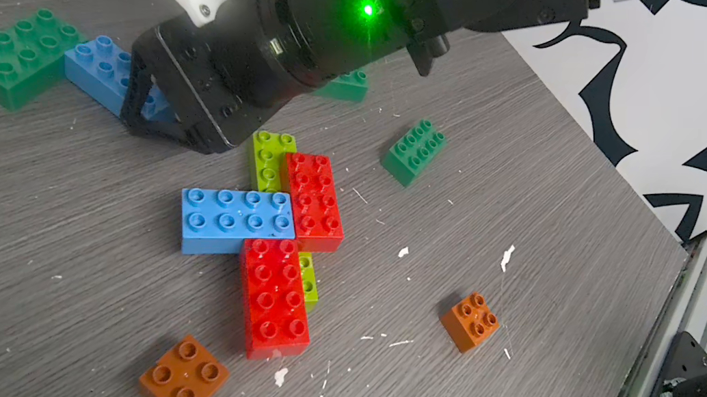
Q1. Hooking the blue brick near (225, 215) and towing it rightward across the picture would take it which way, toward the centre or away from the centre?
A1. toward the centre

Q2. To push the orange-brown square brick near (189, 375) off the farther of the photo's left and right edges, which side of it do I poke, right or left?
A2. left

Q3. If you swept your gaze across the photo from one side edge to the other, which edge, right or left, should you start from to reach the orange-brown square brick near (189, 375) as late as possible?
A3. right

